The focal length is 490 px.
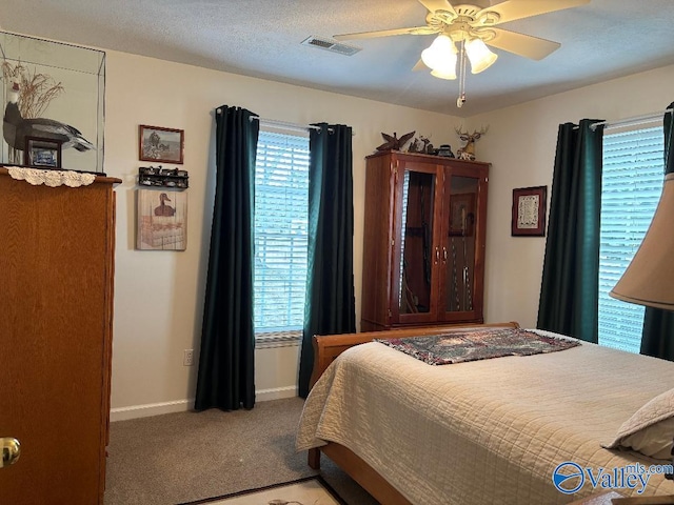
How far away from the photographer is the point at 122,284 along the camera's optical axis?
332 centimetres

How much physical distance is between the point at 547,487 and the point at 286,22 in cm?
245

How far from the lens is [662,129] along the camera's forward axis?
122 inches

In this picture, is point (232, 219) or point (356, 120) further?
point (356, 120)

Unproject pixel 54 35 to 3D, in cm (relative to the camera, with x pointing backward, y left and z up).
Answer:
(-293, 169, 130)

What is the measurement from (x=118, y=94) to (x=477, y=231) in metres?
2.96

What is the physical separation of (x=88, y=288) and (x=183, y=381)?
185 centimetres

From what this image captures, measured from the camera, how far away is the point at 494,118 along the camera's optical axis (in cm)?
433

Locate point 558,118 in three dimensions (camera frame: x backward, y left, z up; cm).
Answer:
(-377, -170, 103)

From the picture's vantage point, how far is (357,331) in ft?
13.4

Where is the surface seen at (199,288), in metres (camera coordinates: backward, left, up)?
(-3.56, 0.99, -0.26)

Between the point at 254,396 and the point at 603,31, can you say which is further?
the point at 254,396

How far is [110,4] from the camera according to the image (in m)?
2.50

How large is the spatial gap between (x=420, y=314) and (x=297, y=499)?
1.93 m

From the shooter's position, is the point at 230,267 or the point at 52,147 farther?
the point at 230,267

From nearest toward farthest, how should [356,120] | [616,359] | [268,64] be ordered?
[616,359] → [268,64] → [356,120]

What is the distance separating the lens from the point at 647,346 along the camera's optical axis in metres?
2.99

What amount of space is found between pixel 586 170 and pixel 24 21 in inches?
142

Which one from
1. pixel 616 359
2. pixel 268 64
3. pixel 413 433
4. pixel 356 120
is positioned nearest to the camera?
pixel 413 433

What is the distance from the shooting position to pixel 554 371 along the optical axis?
213 centimetres

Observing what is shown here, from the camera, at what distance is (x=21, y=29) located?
2.86 metres

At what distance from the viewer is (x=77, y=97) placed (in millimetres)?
2273

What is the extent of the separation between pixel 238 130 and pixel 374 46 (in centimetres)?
112
